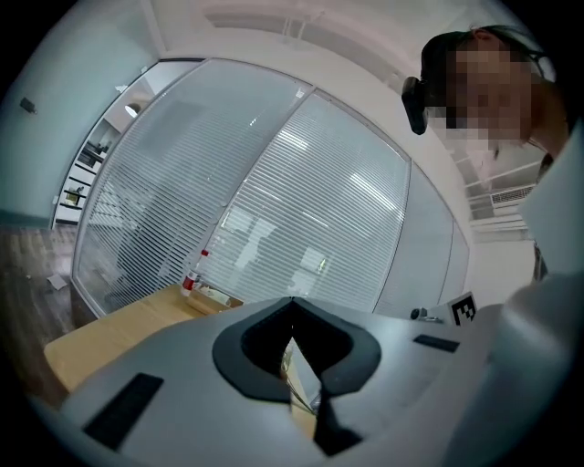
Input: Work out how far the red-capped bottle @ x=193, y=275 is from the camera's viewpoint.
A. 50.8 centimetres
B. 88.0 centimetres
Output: A
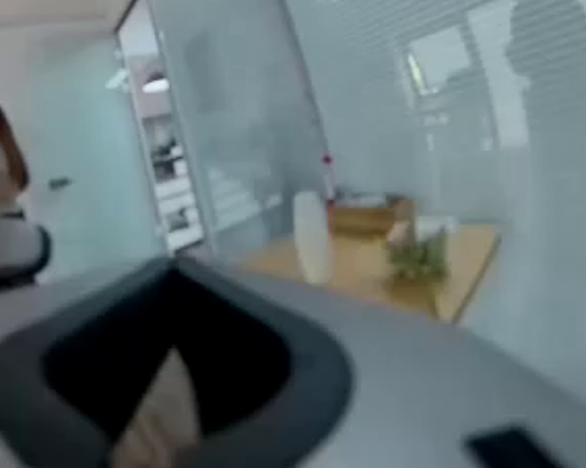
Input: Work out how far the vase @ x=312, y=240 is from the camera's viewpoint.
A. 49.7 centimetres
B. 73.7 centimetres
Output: B
